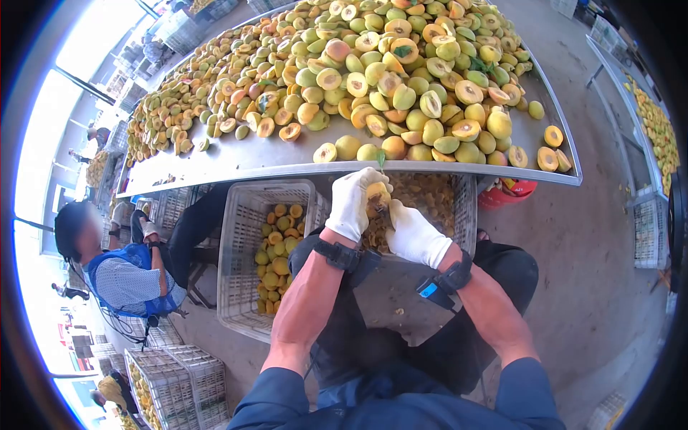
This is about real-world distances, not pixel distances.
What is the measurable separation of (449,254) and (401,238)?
8.0cm

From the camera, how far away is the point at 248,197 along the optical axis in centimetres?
79.3

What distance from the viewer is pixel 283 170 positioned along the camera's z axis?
48.5 centimetres

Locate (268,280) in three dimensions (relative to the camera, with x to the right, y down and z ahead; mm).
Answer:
(-316, 226, 784)

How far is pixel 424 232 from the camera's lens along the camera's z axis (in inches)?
12.61

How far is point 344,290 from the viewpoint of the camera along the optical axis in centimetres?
38.2

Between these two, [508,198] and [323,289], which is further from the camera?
[508,198]

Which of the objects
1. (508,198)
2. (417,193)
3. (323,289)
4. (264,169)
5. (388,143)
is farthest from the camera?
(417,193)

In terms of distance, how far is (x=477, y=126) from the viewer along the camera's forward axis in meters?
0.36

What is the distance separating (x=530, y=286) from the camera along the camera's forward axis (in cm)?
28.2

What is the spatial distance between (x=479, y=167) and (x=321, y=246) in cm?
33.9

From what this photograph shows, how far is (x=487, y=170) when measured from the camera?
374 mm

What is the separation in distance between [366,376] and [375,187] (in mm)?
385

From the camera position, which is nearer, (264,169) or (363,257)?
(363,257)

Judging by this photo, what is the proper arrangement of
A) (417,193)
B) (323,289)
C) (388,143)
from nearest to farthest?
(323,289) < (388,143) < (417,193)

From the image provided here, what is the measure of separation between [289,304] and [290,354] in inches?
3.18

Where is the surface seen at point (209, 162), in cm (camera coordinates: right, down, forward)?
(-47.7, -20.0, 61.0)

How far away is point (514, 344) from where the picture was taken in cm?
22.5

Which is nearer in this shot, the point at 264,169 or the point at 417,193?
the point at 264,169

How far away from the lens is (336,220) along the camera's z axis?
33.1 centimetres

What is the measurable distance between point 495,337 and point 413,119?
44.5 cm

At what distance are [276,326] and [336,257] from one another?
152 millimetres

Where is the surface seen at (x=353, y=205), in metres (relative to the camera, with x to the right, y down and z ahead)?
(0.004, -0.025, 0.331)
